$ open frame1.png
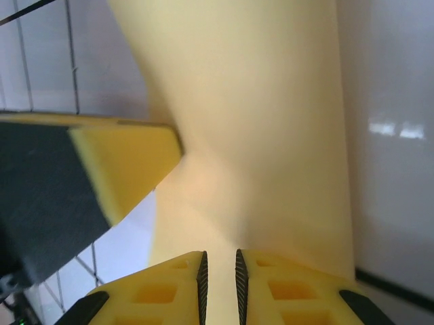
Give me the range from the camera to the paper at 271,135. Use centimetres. 8.5 centimeters
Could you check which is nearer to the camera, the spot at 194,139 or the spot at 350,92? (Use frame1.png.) The spot at 350,92
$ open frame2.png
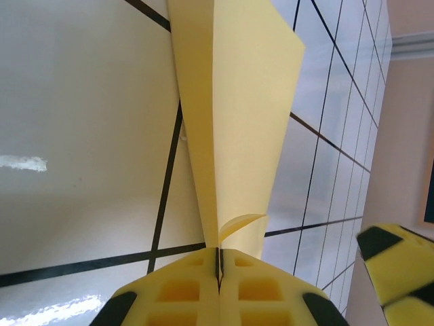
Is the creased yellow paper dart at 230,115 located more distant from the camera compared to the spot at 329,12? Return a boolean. False
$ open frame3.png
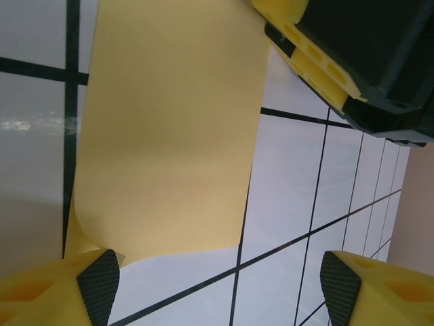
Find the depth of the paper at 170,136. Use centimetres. 11.7 centimeters
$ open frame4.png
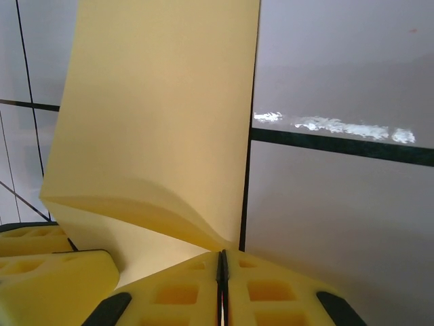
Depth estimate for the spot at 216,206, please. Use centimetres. 10.0 centimeters
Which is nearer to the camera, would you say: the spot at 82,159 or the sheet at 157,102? The sheet at 157,102
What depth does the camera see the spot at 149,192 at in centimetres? 11.6 centimeters
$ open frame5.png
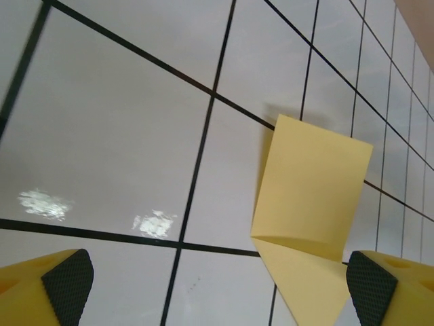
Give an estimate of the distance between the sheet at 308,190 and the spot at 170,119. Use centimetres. 12.7 centimeters
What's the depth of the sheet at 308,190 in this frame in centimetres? 21.7 centimeters
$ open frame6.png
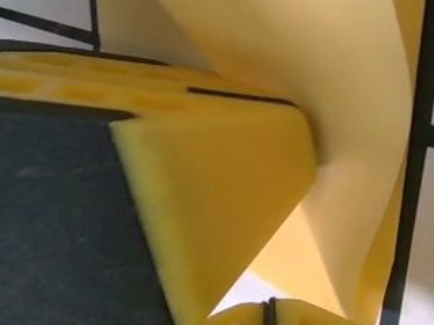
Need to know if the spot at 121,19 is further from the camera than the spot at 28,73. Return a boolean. True
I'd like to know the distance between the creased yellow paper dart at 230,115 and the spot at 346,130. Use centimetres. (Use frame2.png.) 29.0 centimeters
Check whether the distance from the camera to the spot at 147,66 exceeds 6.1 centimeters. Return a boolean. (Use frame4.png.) True
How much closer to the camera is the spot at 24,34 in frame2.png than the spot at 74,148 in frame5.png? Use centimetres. 5.2 centimeters
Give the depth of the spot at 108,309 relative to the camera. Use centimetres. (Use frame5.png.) 13.4 centimeters
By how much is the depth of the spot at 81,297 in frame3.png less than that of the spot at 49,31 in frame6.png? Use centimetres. 10.3 centimeters
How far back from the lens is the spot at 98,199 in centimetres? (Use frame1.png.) 8.7 centimeters
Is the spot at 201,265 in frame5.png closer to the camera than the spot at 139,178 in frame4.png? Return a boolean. False
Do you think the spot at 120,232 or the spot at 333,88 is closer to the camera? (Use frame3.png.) The spot at 120,232
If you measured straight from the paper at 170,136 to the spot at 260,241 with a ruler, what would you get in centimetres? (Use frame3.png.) 10.7 centimeters
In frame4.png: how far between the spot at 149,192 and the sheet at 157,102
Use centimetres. 3.8 centimeters
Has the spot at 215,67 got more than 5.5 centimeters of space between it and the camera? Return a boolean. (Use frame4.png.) True
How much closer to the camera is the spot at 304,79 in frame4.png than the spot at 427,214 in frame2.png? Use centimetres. 51.5 centimeters
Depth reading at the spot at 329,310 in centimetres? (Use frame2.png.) 5.6 centimeters
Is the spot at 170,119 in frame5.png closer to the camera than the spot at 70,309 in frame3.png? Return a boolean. False
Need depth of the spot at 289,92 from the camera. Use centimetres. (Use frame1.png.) 7.8 centimeters
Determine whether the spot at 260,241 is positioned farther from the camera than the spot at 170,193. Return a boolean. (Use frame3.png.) True
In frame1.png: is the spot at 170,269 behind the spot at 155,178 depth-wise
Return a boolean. False
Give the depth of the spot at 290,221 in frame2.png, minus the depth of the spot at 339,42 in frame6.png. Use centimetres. 16.0 centimeters
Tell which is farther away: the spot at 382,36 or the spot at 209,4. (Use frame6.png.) The spot at 209,4
